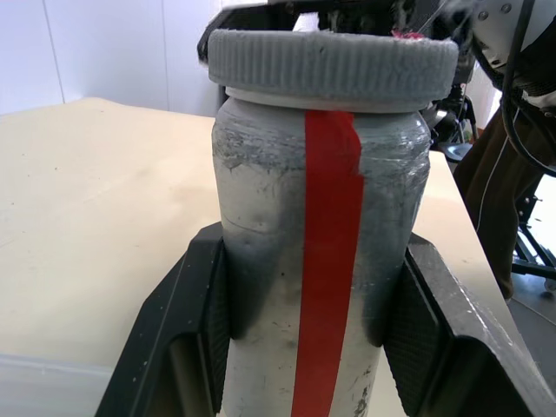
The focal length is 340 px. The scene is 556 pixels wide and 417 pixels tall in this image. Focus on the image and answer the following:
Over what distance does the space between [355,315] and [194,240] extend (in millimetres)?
39

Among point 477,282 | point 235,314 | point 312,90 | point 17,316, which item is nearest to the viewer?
point 312,90

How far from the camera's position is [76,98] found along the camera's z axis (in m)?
0.745

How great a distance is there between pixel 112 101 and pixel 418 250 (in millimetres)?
913

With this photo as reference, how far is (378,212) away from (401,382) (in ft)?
0.126

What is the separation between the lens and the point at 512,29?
19.9 centimetres

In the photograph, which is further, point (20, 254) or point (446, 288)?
point (20, 254)

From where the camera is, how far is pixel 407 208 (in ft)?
0.211

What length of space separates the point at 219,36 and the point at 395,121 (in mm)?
36

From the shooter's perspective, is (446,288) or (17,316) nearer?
(446,288)

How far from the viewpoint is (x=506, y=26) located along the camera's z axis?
201 millimetres

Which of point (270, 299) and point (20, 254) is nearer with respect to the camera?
point (270, 299)

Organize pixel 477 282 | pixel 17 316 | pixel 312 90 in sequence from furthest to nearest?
pixel 477 282, pixel 17 316, pixel 312 90

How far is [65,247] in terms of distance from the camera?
0.282m

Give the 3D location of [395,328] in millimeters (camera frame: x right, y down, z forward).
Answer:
(26, 26, 75)

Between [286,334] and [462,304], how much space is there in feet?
0.114

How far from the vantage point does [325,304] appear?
68mm

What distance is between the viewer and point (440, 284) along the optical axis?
0.211 ft

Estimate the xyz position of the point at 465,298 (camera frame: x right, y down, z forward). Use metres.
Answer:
(0.034, 0.016, 0.062)

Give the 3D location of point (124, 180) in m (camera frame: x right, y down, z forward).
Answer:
(-0.182, -0.036, 0.411)

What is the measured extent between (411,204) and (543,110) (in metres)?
0.262

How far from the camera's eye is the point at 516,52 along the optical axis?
204mm

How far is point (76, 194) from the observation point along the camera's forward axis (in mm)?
368
